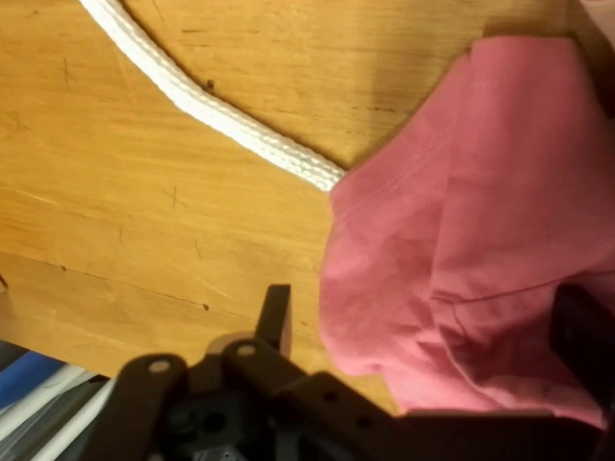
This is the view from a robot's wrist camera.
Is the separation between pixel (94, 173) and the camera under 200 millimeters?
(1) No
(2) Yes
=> 1
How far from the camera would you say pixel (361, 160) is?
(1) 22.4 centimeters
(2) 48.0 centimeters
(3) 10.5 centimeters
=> 1
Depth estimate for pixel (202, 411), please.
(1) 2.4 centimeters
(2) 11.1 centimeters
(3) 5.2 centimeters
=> 2
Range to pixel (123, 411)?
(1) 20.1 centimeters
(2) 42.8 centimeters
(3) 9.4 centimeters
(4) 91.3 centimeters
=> 3
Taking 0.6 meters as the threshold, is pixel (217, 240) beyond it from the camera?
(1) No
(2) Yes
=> 1
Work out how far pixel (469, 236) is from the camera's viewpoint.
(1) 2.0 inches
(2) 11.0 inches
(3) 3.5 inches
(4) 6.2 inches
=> 4
